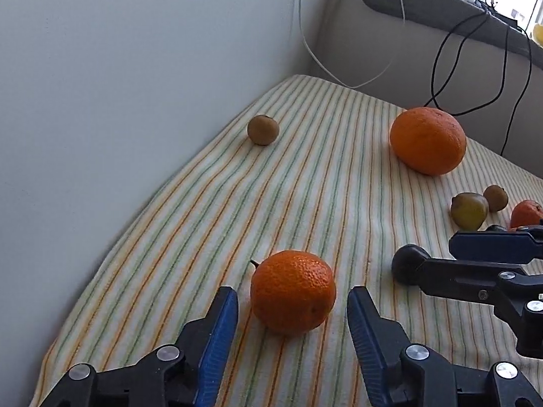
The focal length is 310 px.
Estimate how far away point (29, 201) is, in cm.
8.5
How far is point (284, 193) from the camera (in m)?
0.204
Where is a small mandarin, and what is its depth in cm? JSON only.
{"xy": [293, 291], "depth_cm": 11.6}
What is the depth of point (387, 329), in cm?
8.8
